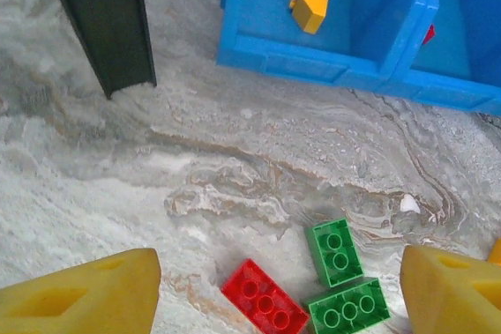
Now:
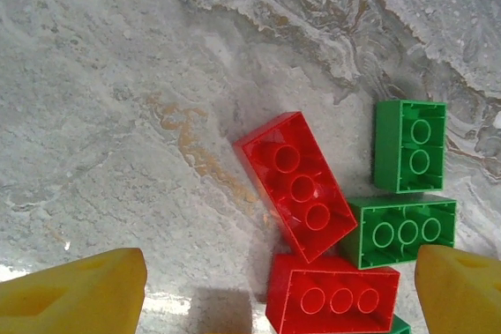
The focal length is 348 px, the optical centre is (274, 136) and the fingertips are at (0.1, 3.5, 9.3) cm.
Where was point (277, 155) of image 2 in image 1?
[244, 289]
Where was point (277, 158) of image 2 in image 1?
[244, 291]
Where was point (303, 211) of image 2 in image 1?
[271, 319]
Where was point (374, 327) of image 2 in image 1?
out of view
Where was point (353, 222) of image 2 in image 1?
[306, 316]
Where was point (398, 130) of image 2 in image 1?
[317, 246]
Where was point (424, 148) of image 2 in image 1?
[341, 250]
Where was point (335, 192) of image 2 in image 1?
[287, 300]
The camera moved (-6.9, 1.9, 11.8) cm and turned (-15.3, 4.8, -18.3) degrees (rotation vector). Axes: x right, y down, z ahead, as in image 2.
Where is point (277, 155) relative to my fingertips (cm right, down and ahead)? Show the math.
In image 1: (244, 289)
Lens distortion: small
Corrected for the turn = (244, 289) rotated by (15.3, -4.8, 18.3) degrees = (188, 170)
Shift in x = 188 - 277 = -89 px
Pixels from centre = 188 - 274 = -86 px
Depth = (focal length × move right - pixels from centre × move ahead) / shift = (348 × (-6.9) - (-86) × 11.8) / (-89) = (-2401.2 - (-1014.8)) / (-89) = -1386.4 / (-89) = 15.6 cm
Right of the camera = (x - centre x) × depth / focal length = (277 - 274) × 15.6 / 348 = 0.1 cm
Down from the camera = (y - centre y) × depth / focal length = (155 - 136) × 15.6 / 348 = 0.9 cm
From the fingertips = (right, down, depth) - fingertips = (0.1, 0.9, 15.6) - (0.1, 3.5, 9.3) = (0.0, -2.6, 6.3) cm
Between the fingers? no
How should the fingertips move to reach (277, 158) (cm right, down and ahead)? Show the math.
In image 1: (244, 291)
Lens distortion: small
Corrected for the turn = (244, 291) rotated by (15.3, -4.8, 18.3) degrees = (187, 172)
Shift in x = 187 - 277 = -90 px
Pixels from centre = 187 - 274 = -87 px
Depth = (focal length × move right - pixels from centre × move ahead) / shift = (348 × (-6.9) - (-87) × 11.8) / (-90) = (-2401.2 - (-1026.6)) / (-90) = -1374.6 / (-90) = 15.3 cm
Right of the camera = (x - centre x) × depth / focal length = (277 - 274) × 15.3 / 348 = 0.1 cm
Down from the camera = (y - centre y) × depth / focal length = (158 - 136) × 15.3 / 348 = 1.0 cm
From the fingertips = (right, down, depth) - fingertips = (0.1, 1.0, 15.3) - (0.1, 3.5, 9.3) = (0.0, -2.5, 6.0) cm
Between the fingers? no
